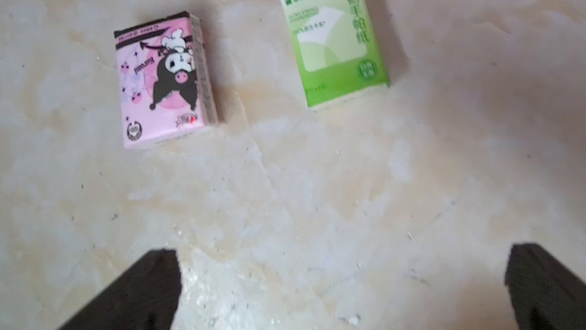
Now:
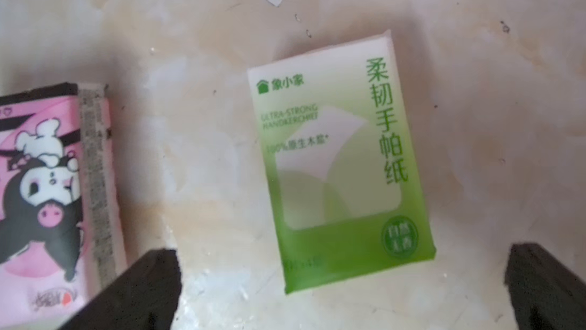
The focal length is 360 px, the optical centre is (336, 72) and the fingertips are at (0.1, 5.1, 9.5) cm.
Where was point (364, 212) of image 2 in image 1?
[346, 58]
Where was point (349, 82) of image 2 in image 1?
out of view
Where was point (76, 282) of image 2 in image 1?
[196, 111]
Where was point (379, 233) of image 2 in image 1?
[355, 68]
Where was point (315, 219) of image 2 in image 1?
[321, 65]
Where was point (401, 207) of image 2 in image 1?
[366, 55]
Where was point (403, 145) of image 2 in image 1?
[366, 23]
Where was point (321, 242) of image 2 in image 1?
[325, 76]
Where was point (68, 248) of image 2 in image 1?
[191, 93]
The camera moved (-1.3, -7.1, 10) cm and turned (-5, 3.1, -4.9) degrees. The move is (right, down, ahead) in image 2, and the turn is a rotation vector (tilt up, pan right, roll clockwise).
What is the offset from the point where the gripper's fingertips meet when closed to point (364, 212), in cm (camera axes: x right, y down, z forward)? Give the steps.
Same point in image 1: (346, 58)
Lens distortion: small
Corrected for the turn = (346, 58) rotated by (5, -3.1, 4.9) degrees = (329, 26)
Disparity in y = 26 - 212 = -186 px
Pixels from centre = 26 - 72 = -46 px
Depth = (focal length * move down - pixels from centre * move ahead) / disparity = (360 * (-7.1) - (-46) * 10) / (-186) = (-2556 - (-460)) / (-186) = -2096 / (-186) = 11.3 cm
Right of the camera: about 0.9 cm
Down from the camera: about 4.1 cm
From the fingertips = (right, down, depth) - fingertips = (0.9, 4.1, 11.3) - (0.1, 5.1, 9.5) = (0.8, -1.0, 1.8) cm
If I closed now, would that point be between the fingertips? no
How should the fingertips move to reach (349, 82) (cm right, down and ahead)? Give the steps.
Same point in image 1: out of view, so can't triangulate
Depth by eye: about 12.6 cm
Right of the camera = (x - centre x) * depth / focal length = (349 - 336) * 12.6 / 360 = 0.5 cm
Down from the camera = (y - centre y) * depth / focal length = (82 - 72) * 12.6 / 360 = 0.3 cm
From the fingertips = (right, down, depth) - fingertips = (0.5, 0.3, 12.6) - (0.1, 5.1, 9.5) = (0.4, -4.8, 3.1) cm
If I closed now, would that point be between the fingertips? no
